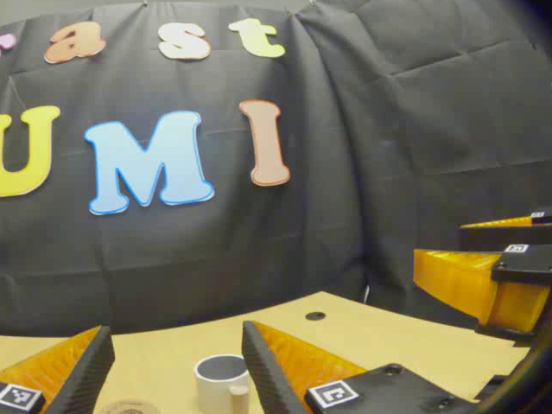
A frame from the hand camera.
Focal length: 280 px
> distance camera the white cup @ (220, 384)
Roughly 0.323 meters.
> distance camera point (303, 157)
Roughly 1.049 meters.
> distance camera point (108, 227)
Roughly 0.759 meters.
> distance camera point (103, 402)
Roughly 0.310 meters.
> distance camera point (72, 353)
Roughly 0.083 meters.
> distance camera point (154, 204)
Roughly 0.824 meters.
